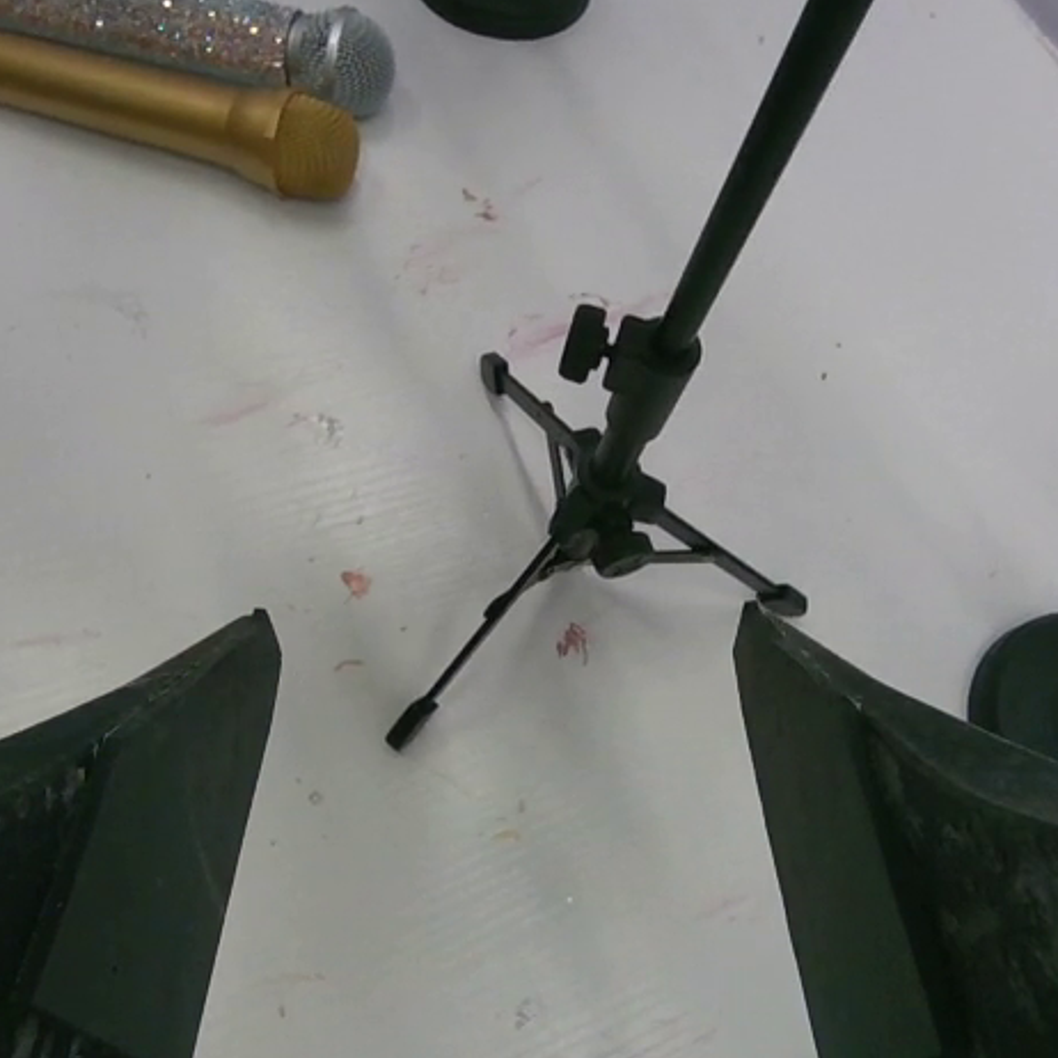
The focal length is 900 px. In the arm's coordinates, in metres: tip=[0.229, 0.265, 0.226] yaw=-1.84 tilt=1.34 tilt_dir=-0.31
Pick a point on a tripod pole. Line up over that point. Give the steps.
Tripod pole: at (644, 385)
Going straight down, the gripper lands at: (431, 820)
Gap right in the picture ≈ 0.045 m
Gap up in the picture ≈ 0.093 m
Picture right, in the arm's axes = (cos(yaw), sin(yaw)) = (cos(-1.84), sin(-1.84)) = (-0.266, -0.964)
Picture up, in the arm's axes = (-sin(yaw), cos(yaw)) = (0.964, -0.266)
Move = gap right * picture right + gap up * picture up = 0.045 * (-0.266, -0.964) + 0.093 * (0.964, -0.266) = (0.078, -0.068) m
Goal = tip + move = (0.229, 0.265) + (0.078, -0.068) = (0.307, 0.197) m
Length of the move = sqrt(0.078^2 + (-0.068)^2) = 0.103 m
Lined up to begin with (within 0.02 m)? 0.103 >= 0.02, so no
